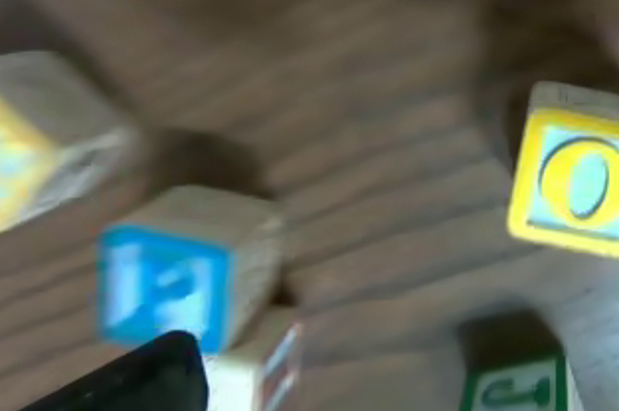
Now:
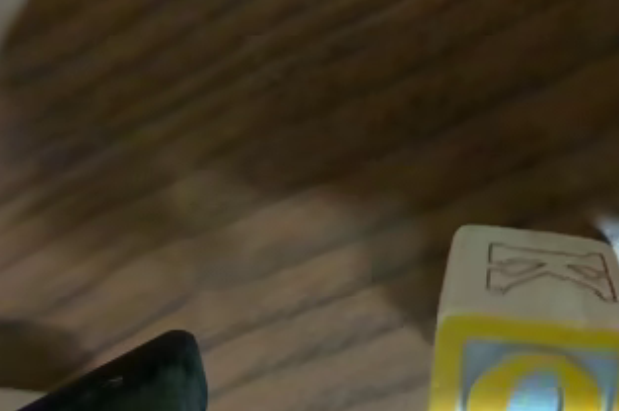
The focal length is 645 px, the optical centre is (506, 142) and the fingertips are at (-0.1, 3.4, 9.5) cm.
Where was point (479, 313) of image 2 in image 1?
[555, 109]
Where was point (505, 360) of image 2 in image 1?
[570, 145]
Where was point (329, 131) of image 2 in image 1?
[451, 4]
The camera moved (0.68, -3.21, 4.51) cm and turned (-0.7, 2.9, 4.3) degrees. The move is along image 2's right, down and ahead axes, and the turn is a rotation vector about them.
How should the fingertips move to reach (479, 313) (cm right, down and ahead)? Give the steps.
Same point in image 1: (555, 109)
Lens distortion: small
Corrected for the turn = (555, 109) rotated by (0.7, -2.9, -4.3) degrees = (519, 99)
Parallax in y = 99 - 313 = -214 px
Pixels from centre = 99 - 142 = -43 px
Depth = (focal length · move down - pixels from centre · move ahead) / parallax = (645 · (-3.21) - (-43) · 4.51) / (-214) = (-2070.45 - (-193.93)) / (-214) = -1876.52 / (-214) = 8.8 cm
Right of the camera = (x - centre x) · depth / focal length = (479 - 506) · 8.8 / 645 = -0.4 cm
Down from the camera = (y - centre y) · depth / focal length = (313 - 142) · 8.8 / 645 = 2.3 cm
Offset = (right, down, depth) - fingertips = (-0.4, 2.3, 8.8) - (-0.1, 3.4, 9.5) = (-0.3, -1.1, -0.7) cm
Is that point where the fingertips would close? maybe
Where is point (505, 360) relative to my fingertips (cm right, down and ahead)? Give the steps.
Same point in image 1: (570, 145)
Lens distortion: small
Corrected for the turn = (570, 145) rotated by (0.7, -2.9, -4.3) degrees = (537, 134)
Parallax in y = 134 - 360 = -226 px
Pixels from centre = 134 - 142 = -8 px
Depth = (focal length · move down - pixels from centre · move ahead) / parallax = (645 · (-3.21) - (-8) · 4.51) / (-226) = (-2070.45 - (-36.08)) / (-226) = -2034.37 / (-226) = 9.0 cm
Right of the camera = (x - centre x) · depth / focal length = (505 - 506) · 9.0 / 645 = 0.0 cm
Down from the camera = (y - centre y) · depth / focal length = (360 - 142) · 9.0 / 645 = 3.0 cm
Offset = (right, down, depth) - fingertips = (0.0, 3.0, 9.0) - (-0.1, 3.4, 9.5) = (0.1, -0.4, -0.5) cm
Is that point where the fingertips would close? yes
